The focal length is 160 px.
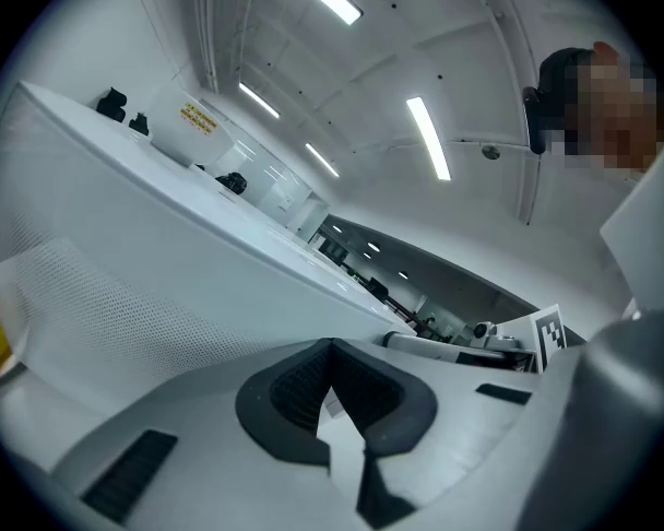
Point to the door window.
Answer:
[102, 299]

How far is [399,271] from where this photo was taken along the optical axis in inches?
177.49

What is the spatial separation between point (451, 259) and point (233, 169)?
222.42 inches

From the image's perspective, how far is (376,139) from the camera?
10.367ft

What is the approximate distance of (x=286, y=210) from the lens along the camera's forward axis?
5.00 meters

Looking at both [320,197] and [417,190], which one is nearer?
[417,190]

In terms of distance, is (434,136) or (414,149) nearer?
(434,136)

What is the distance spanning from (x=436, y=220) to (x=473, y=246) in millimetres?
908

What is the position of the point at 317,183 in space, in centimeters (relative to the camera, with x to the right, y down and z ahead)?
(-48.8, -275.8, 512.3)

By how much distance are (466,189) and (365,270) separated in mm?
3476

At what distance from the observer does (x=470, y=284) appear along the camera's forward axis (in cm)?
337.0

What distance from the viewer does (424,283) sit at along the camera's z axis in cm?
403.5

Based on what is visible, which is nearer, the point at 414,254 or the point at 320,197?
the point at 414,254

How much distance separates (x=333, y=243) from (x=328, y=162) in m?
2.35

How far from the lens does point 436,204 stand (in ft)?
9.86

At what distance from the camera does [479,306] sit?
3.11m

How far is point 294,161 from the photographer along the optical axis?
14.827 ft

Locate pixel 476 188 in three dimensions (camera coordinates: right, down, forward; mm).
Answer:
(2665, -1388, 2283)
